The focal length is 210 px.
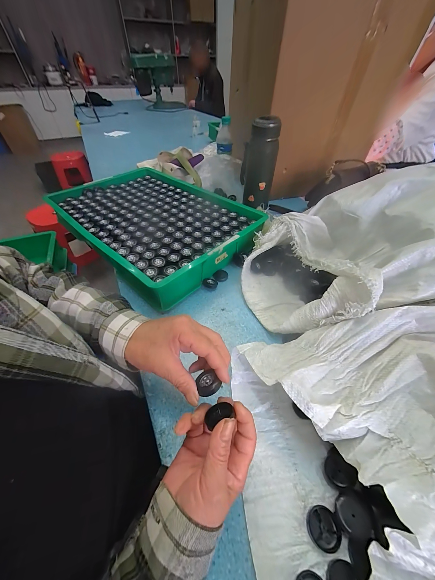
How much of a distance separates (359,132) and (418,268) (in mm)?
649

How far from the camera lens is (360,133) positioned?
0.697 m

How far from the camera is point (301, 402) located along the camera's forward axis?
22.5 cm

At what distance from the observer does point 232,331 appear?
386 mm

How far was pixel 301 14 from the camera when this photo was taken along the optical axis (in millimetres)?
460

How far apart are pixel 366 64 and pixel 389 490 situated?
869mm

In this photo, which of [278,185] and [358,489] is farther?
[278,185]

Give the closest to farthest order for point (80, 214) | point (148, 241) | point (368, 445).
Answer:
point (368, 445) → point (148, 241) → point (80, 214)

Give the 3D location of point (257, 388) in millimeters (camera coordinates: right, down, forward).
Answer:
(62, 150, 315)

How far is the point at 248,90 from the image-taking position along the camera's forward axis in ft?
2.306

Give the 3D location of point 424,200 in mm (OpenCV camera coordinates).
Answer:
(377, -164, 376)

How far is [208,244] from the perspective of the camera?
473 millimetres

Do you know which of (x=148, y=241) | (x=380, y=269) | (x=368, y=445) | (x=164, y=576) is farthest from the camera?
(x=148, y=241)

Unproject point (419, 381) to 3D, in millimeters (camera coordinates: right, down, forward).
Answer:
(261, 118, 267)

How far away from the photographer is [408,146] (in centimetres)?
81.6

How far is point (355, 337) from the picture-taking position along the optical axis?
0.300 metres

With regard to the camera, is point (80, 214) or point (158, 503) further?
point (80, 214)

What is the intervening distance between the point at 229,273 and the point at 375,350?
12.04 inches

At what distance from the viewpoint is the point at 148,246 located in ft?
1.525

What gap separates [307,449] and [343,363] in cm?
12.2

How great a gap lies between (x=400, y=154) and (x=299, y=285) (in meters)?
0.933
